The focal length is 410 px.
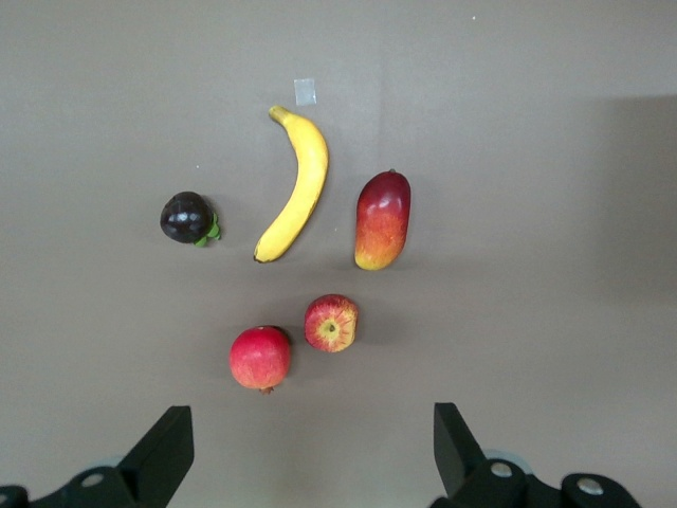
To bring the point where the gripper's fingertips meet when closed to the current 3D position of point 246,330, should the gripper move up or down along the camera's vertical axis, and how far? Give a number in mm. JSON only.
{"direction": "down", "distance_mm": 31}

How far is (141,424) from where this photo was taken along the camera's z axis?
596 mm

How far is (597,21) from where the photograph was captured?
1.562ft

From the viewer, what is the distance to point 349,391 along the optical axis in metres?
0.58

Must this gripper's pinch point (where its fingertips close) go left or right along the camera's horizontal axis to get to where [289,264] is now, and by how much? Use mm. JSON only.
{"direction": "left", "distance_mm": 59}

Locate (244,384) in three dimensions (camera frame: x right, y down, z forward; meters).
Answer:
(-0.122, 0.159, 0.516)

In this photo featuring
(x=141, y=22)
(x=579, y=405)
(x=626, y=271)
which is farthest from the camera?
(x=579, y=405)

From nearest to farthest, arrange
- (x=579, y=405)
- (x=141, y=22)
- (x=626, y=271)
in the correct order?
(x=141, y=22)
(x=626, y=271)
(x=579, y=405)

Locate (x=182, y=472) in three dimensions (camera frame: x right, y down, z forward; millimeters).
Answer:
(-55, 74, 140)

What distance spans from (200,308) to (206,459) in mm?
238

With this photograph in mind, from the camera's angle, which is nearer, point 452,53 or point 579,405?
point 452,53

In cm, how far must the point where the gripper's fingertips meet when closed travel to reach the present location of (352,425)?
46.3

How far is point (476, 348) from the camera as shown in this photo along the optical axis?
56.2 cm

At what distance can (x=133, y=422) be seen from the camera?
0.59 metres

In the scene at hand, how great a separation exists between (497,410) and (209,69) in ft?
1.94

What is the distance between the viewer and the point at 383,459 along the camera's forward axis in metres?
0.60

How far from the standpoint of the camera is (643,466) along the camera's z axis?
0.59 metres

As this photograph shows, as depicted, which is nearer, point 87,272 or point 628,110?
point 628,110

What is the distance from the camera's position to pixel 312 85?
1.628 ft

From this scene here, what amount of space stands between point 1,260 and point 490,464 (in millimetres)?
664

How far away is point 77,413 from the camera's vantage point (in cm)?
59.3

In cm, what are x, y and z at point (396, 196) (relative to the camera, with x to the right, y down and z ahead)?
(6.2, -7.1, 46.6)

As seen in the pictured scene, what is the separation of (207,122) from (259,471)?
0.50m

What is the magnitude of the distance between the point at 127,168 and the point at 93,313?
207mm

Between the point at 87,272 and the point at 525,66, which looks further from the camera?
the point at 87,272

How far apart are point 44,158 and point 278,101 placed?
30.9 cm

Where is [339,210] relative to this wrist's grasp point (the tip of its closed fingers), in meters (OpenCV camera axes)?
(0.007, -0.124, 0.362)
